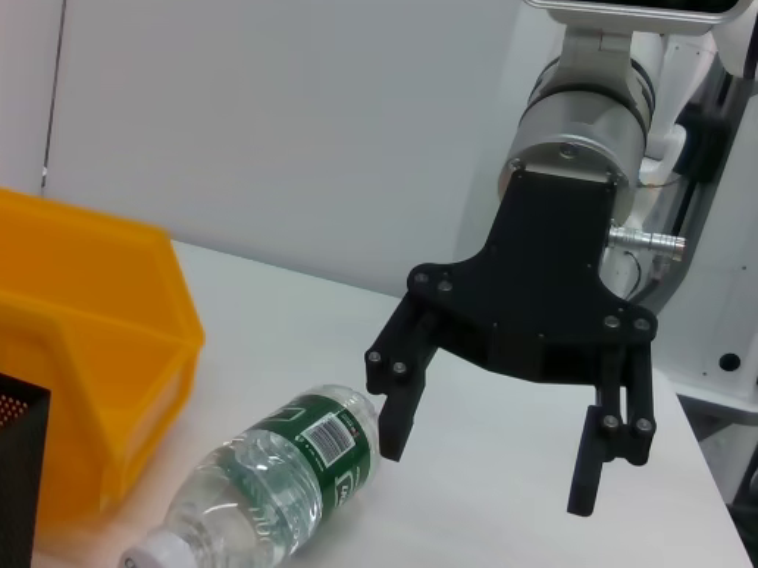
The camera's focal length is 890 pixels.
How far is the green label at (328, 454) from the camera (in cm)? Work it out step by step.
Real size ≈ 5.4 cm
Edge pixels: (289, 404), (356, 490)
Size in pixels = √((356 − 289)² + (490 − 404)²) = 109 px
Depth = focal length × real size ÷ size in pixels = 890 × 5.4 ÷ 109 = 44.1 cm
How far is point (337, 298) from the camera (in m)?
0.784
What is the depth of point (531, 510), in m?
0.527
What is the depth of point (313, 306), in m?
0.757
